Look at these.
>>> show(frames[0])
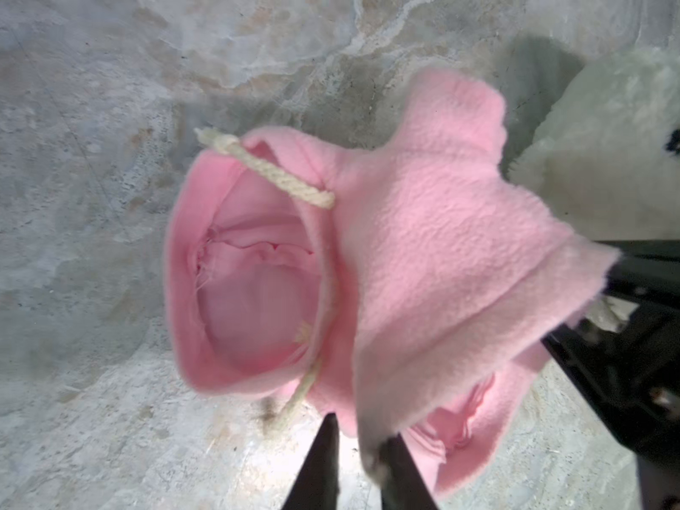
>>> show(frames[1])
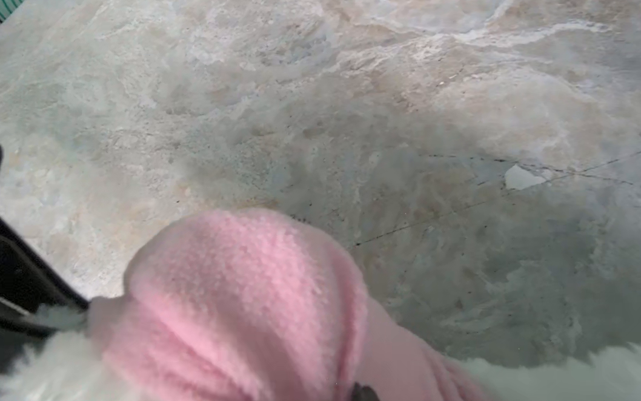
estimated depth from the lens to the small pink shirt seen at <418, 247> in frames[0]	9.1 cm
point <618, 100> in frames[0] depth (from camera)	15.9 cm
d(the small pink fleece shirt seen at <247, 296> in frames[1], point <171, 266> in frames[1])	2.1 cm
